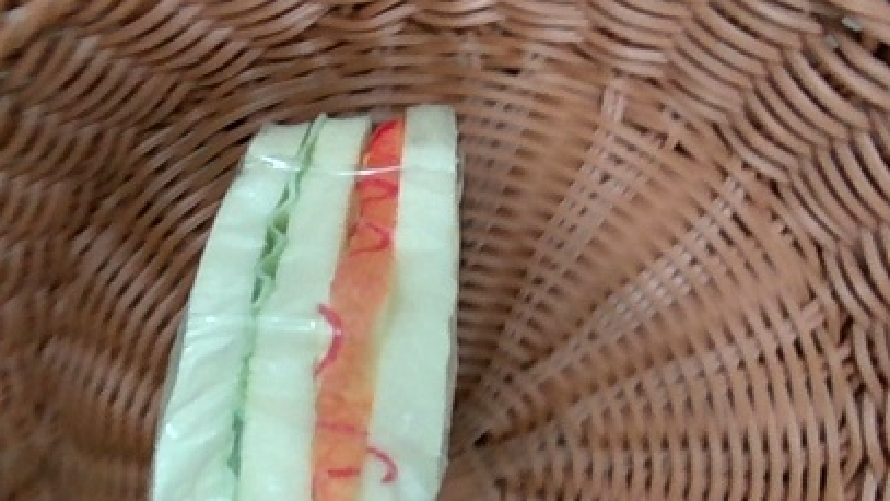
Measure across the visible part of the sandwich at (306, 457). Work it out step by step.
Physical span ~ 4.9 cm
Endpoints: (156, 437), (442, 475)
Span in pixels = sqrt((442 - 156)**2 + (475 - 437)**2) = 289 px
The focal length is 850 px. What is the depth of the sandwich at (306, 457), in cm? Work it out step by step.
Depth = focal length * physical span / span in pixels = 850 * 4.9 / 289 = 14.4 cm
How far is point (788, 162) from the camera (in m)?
0.191
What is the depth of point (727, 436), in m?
0.214
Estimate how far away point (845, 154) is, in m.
0.178
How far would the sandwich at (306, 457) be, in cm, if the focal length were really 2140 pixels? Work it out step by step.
Depth = focal length * physical span / span in pixels = 2140 * 4.9 / 289 = 36.3 cm
